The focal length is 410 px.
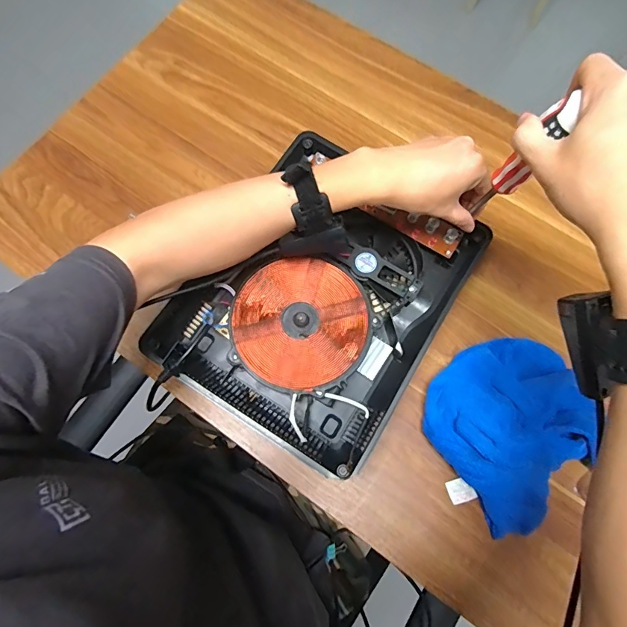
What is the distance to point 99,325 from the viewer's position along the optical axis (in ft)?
1.05

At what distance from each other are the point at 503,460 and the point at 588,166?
292 mm

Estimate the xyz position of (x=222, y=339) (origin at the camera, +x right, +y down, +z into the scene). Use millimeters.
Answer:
(-109, 32, 497)

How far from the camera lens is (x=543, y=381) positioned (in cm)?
46.4

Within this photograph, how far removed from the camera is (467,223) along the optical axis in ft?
1.44

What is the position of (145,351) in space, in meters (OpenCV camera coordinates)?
(-0.186, 0.042, 0.461)

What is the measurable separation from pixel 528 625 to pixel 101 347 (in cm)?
49.7

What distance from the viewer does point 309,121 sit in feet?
2.01

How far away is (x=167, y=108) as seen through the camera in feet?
2.00

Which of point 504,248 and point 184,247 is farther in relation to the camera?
point 504,248

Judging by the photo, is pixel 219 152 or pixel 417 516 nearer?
pixel 417 516

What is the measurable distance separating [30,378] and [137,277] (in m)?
0.12

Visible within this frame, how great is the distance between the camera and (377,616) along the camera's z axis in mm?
671

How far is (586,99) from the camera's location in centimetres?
26.0

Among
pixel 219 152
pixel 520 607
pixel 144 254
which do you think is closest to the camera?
pixel 144 254

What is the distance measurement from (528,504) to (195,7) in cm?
83.5

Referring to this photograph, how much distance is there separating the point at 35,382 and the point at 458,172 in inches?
14.96

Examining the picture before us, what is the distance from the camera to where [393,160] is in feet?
1.23

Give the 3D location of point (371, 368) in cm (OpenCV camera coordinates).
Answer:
(6.6, 6.2, 47.1)

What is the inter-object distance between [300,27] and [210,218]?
460 mm

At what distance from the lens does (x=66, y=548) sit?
0.24m

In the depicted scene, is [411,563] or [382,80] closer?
[411,563]

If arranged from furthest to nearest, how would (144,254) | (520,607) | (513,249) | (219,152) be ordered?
1. (219,152)
2. (513,249)
3. (520,607)
4. (144,254)
